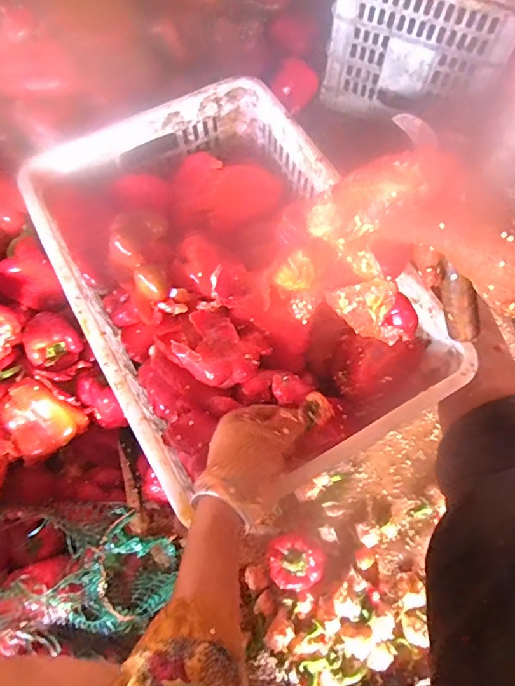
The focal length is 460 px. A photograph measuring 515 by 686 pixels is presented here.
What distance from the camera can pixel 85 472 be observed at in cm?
67.5

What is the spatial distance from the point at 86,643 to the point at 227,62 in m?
0.88

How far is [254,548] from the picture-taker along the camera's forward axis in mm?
661

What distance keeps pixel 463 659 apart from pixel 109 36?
884mm

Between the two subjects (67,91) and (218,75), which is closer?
(67,91)

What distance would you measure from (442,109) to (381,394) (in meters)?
0.64

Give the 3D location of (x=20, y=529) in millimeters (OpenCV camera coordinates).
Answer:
(-300, 236, 577)

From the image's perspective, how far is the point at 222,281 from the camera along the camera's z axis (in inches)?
21.45

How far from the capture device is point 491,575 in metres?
0.41

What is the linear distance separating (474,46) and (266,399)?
2.232ft

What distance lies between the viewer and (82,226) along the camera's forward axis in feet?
2.13

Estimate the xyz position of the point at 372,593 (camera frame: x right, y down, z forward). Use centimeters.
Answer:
(15.7, 34.3, 62.3)

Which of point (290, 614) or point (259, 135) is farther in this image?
point (259, 135)

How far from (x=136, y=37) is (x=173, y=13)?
0.245ft

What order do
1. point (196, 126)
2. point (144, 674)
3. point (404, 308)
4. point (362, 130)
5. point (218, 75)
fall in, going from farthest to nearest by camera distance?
point (362, 130), point (218, 75), point (196, 126), point (404, 308), point (144, 674)

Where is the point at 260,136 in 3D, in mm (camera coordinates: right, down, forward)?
(5, -305, 672)

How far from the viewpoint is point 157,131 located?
0.63m

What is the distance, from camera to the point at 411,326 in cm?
38.6

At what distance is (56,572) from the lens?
1.667 ft

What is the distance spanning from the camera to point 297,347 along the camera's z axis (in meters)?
0.55

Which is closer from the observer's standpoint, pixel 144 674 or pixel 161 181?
pixel 144 674

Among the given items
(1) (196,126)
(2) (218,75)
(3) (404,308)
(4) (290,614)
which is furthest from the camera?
(2) (218,75)

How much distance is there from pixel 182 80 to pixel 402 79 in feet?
1.32
